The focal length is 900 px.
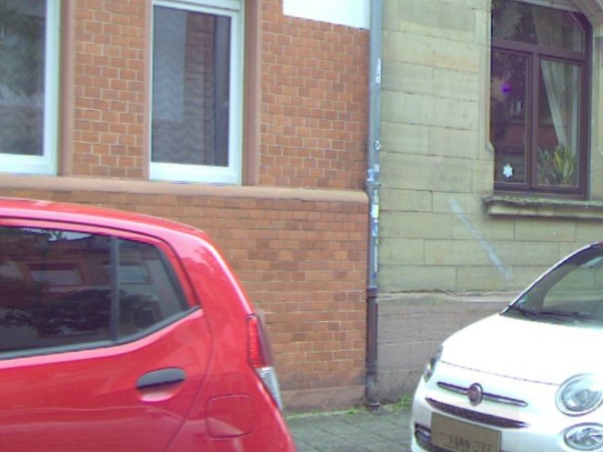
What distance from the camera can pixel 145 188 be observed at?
256 inches

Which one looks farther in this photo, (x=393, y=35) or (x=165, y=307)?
(x=393, y=35)

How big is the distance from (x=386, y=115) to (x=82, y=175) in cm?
260

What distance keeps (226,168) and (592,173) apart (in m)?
3.85

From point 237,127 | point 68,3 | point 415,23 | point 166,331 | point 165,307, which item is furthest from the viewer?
point 415,23

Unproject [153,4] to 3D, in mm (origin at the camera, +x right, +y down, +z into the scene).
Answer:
(-1158, -1681, 7182)

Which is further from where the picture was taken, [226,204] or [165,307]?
[226,204]

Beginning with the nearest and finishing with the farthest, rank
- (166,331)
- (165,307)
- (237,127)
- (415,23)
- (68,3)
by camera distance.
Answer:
(166,331), (165,307), (68,3), (237,127), (415,23)

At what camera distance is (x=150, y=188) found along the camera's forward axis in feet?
21.4

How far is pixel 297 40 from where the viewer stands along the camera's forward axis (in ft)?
23.7

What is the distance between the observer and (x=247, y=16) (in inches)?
277

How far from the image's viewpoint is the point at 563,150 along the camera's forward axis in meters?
9.19

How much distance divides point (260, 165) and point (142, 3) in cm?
145

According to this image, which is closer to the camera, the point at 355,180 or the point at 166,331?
the point at 166,331

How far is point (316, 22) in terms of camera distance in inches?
283

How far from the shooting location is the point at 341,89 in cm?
738

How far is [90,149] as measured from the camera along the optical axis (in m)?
6.45

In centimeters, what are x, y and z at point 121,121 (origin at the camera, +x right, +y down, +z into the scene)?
(-128, -72, 653)

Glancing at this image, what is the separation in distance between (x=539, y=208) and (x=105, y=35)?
14.0ft

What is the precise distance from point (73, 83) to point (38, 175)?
0.68 metres

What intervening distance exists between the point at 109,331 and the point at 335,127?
4.38m

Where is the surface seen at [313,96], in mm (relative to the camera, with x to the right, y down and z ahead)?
(104, -1002, 7272)

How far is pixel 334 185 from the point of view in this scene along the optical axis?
23.8ft
